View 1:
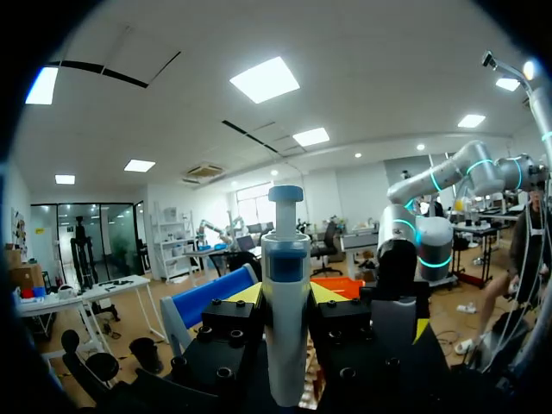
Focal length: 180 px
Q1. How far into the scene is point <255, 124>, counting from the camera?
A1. 2.6 meters

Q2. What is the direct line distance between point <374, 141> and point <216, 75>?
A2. 3.4 meters

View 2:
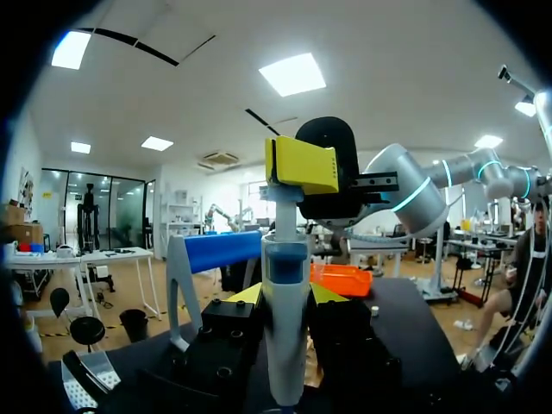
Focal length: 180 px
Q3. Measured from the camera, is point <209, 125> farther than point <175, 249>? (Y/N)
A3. Y

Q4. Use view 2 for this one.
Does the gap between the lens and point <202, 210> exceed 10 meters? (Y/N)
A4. N

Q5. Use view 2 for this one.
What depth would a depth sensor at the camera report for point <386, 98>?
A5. 1.8 meters

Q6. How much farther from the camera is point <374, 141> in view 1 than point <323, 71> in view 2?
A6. 1.9 meters

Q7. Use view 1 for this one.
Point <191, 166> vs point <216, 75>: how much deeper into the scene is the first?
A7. 2.3 meters

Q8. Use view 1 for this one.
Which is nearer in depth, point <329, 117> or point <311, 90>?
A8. Point <311, 90>

